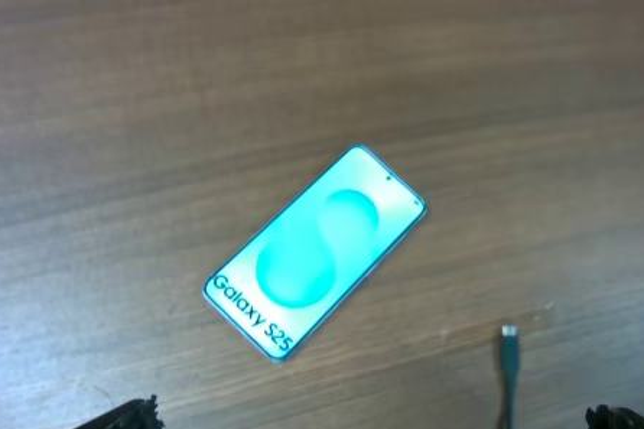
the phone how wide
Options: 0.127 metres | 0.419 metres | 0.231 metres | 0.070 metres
0.070 metres

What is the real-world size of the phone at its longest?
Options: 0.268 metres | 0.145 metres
0.145 metres

